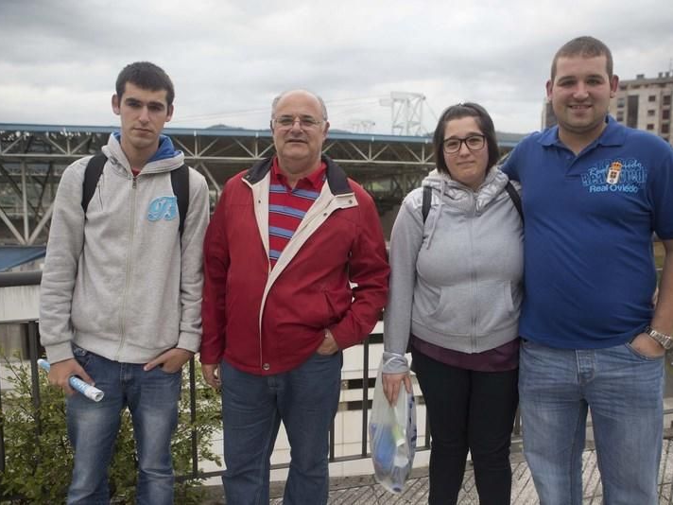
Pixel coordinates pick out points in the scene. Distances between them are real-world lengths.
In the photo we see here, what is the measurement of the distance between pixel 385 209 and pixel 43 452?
3260 cm

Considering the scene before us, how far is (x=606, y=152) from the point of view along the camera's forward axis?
184 cm

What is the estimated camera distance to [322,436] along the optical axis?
212 cm

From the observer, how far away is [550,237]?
6.18 feet

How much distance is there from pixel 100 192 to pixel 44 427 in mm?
1337

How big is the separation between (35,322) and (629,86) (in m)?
86.0

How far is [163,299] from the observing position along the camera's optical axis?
6.66 feet

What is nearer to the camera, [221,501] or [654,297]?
[654,297]

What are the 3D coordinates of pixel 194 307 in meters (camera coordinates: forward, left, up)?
(2.09, 0.57, -0.22)

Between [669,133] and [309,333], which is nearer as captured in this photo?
[309,333]

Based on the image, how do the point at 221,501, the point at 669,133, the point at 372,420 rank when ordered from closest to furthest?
the point at 372,420, the point at 221,501, the point at 669,133

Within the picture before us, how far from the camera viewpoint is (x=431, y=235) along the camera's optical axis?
2.04m

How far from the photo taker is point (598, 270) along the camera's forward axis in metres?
1.82

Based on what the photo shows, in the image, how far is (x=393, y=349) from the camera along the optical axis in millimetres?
2140

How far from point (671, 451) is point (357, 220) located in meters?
2.60

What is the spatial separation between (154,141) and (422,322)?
4.23ft

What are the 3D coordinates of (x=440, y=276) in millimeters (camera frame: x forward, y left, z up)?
(2017, -412, -95)

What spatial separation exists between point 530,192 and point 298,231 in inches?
35.8

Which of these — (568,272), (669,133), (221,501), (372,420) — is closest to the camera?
(568,272)

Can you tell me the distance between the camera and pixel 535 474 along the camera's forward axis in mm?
2067

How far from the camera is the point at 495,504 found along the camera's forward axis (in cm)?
213

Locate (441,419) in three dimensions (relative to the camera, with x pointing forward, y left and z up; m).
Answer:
(2.13, -0.44, -0.70)

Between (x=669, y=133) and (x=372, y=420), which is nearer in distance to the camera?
(x=372, y=420)
